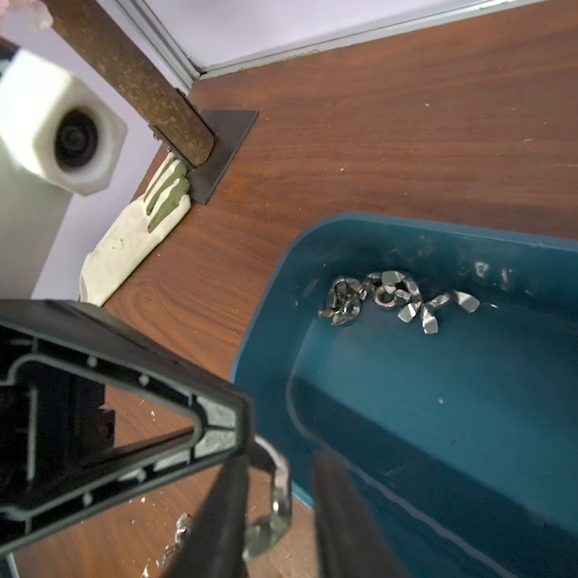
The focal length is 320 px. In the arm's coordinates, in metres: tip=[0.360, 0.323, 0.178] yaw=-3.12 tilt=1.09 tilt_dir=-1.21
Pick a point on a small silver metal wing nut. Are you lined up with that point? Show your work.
Small silver metal wing nut: pixel (282, 495)
Going straight down, the gripper lands at: (395, 488)
Offset right in the picture ~ 0.001 m
Offset up in the picture ~ -0.004 m
Picture right, in the arm's axes = (cos(yaw), sin(yaw)) = (cos(-3.12), sin(-3.12)) = (-1.000, -0.022)
Picture up, in the arm's axes = (-sin(yaw), cos(yaw)) = (0.022, -1.000)
Move = offset right * picture right + offset up * picture up = 0.001 * (-1.000, -0.022) + (-0.004) * (0.022, -1.000) = (-0.001, 0.004) m
New position = tip + move = (0.360, 0.323) + (-0.001, 0.004) = (0.359, 0.327) m
Distance to move = sqrt((-0.001)**2 + 0.004**2) = 0.004 m
Lined up (within 0.02 m)? 0.004 < 0.02, so yes
